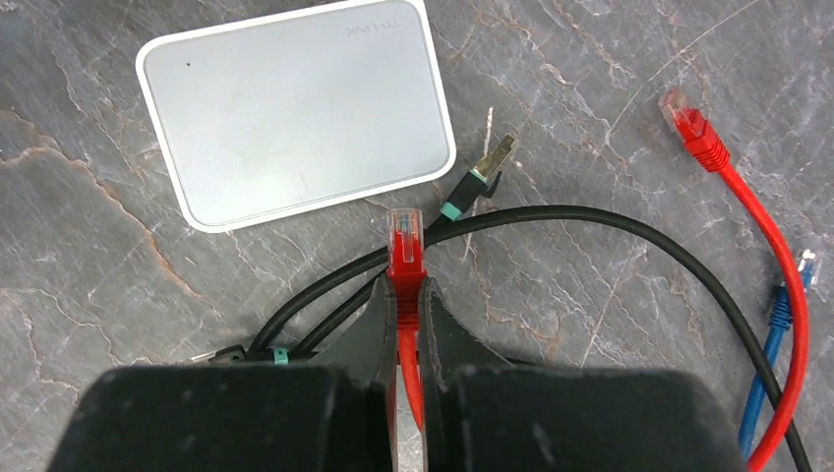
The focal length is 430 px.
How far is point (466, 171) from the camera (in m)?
0.19
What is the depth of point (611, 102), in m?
0.19
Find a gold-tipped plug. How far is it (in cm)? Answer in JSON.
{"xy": [489, 162], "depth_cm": 17.9}
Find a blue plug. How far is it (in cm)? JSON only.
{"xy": [784, 300], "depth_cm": 21.5}
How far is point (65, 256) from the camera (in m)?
0.17
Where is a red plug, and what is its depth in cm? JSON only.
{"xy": [405, 239], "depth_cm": 14.0}
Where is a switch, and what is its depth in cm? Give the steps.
Pixel: (295, 118)
Opposite edges: (158, 142), (441, 77)
Size in the image = sqrt((441 - 158)^2 + (142 - 77)^2) = 290 px
Real size: about 10.3 cm
Distance from the camera = focal length * real size / size in the image = 430 * 10.3 / 290 = 15.3 cm
